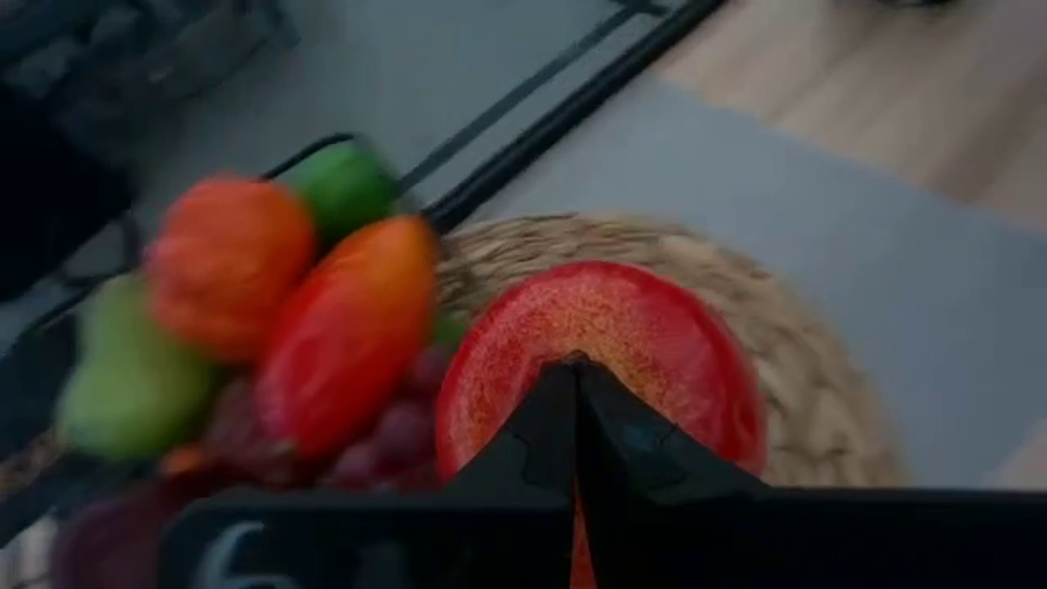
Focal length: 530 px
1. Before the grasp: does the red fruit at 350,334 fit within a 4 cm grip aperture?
no
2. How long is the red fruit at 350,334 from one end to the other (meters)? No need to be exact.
It's about 0.11 m long.
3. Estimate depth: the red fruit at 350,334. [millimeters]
203 mm, roughly.
